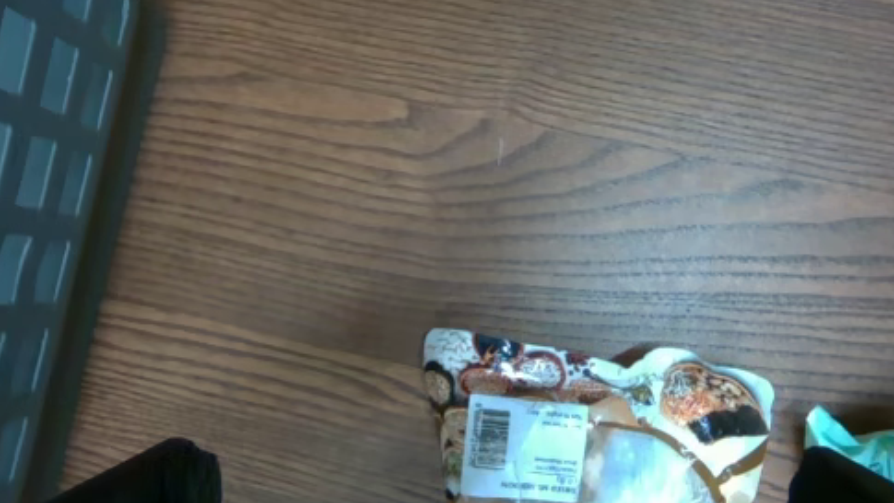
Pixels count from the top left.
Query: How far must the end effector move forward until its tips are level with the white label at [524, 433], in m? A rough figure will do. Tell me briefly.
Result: 0.11 meters ahead.
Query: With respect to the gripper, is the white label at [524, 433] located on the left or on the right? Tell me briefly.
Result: Right, judging by the image.
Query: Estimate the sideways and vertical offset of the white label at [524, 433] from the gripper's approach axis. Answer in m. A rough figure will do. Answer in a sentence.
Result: Move 0.01 meters to the right and 0.09 meters down.
